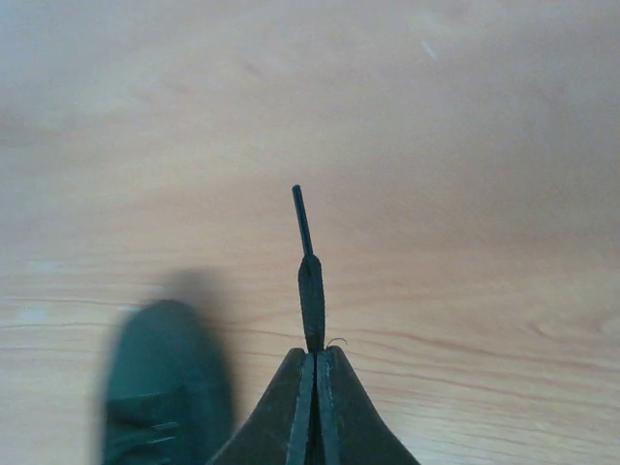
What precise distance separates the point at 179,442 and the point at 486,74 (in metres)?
0.267

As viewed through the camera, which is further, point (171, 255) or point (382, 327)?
point (171, 255)

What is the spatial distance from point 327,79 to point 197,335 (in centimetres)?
18.6

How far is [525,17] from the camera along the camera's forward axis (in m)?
0.222

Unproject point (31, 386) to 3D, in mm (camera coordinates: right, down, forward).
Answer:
(-215, 119, 289)

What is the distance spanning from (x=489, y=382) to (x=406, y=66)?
19.1 cm

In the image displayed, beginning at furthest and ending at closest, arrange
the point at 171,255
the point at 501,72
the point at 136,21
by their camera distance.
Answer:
the point at 136,21 > the point at 171,255 > the point at 501,72

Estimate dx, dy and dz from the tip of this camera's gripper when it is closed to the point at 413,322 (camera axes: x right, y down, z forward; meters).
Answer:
(0.055, 0.015, 0.112)

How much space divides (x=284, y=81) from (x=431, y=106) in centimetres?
10.6

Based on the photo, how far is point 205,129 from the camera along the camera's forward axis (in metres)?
0.286

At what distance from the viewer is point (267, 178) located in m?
0.258

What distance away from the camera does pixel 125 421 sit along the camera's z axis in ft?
0.663

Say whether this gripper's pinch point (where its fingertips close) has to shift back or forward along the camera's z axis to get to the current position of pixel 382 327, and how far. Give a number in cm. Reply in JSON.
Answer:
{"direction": "forward", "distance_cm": 11.6}

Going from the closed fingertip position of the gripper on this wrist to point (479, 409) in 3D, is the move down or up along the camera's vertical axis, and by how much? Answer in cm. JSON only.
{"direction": "down", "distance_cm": 5.5}

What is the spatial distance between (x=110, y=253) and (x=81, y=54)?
0.207 metres

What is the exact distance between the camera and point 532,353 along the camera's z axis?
18.5cm

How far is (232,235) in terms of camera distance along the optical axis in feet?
0.845

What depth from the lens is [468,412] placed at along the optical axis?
0.189 m

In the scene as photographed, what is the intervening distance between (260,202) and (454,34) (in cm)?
16.3

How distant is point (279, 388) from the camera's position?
68mm

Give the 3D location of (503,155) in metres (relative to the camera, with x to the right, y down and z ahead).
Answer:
(0.107, -0.042, 0.209)

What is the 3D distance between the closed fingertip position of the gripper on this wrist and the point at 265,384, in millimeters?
147

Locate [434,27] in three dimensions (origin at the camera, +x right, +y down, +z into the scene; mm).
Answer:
(79, -131, 240)

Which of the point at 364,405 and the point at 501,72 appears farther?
the point at 501,72

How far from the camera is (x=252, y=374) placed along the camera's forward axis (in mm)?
232

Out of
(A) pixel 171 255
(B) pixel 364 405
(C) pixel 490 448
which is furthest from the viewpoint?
(A) pixel 171 255

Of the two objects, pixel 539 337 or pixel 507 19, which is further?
pixel 507 19
